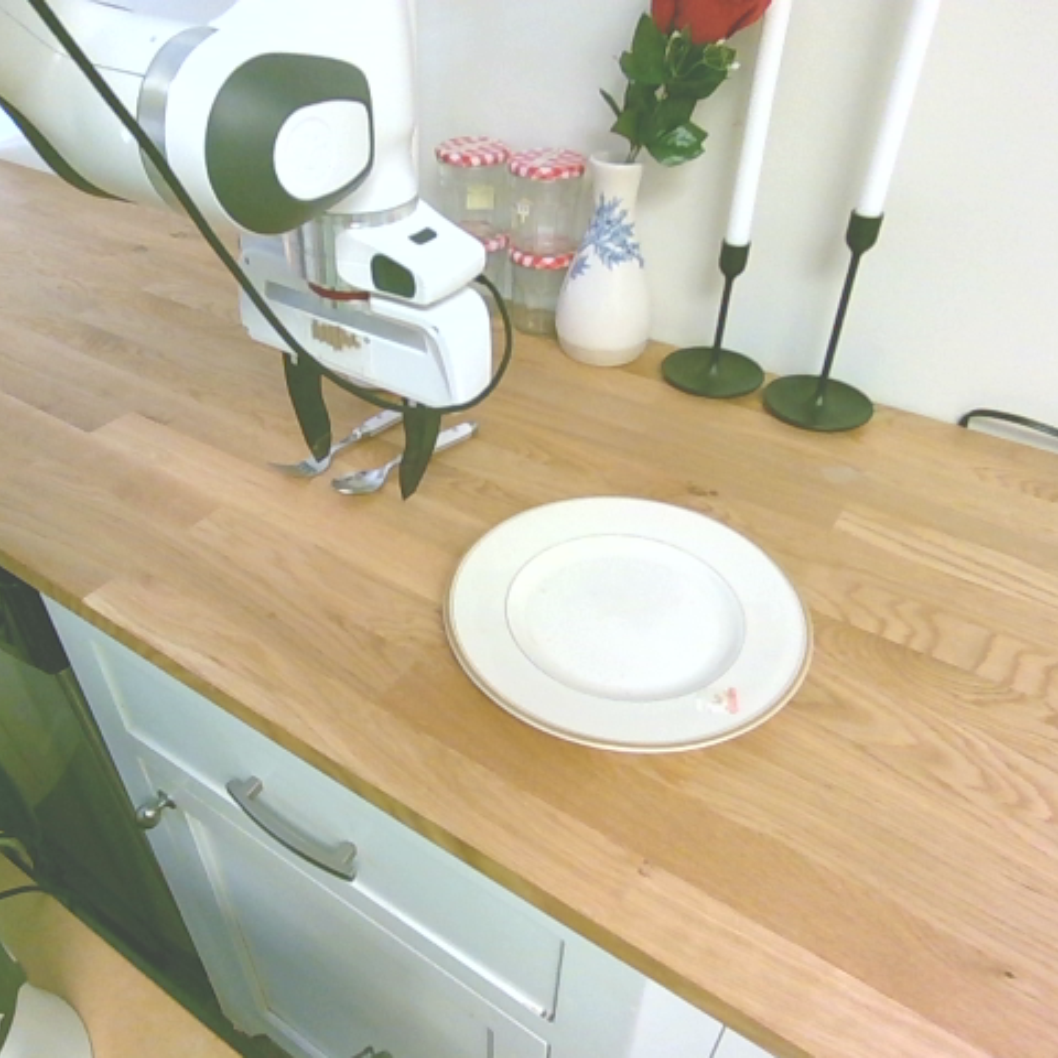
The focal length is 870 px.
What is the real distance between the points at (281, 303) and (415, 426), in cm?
12.8
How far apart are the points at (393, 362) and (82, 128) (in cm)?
21.9
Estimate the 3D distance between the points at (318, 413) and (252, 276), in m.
0.111
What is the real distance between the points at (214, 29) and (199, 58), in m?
0.023
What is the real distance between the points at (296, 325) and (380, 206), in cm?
12.8
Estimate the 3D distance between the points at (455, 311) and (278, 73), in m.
0.170
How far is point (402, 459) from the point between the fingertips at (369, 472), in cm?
5.6
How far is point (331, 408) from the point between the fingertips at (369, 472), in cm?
5.8
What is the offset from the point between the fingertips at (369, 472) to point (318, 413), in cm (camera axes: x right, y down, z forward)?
-3.7, -4.5, -1.6
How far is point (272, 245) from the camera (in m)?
0.591
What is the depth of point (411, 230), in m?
0.531
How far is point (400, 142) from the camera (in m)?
0.507
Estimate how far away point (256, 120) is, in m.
0.403
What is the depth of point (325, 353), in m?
0.609
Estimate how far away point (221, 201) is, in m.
0.426
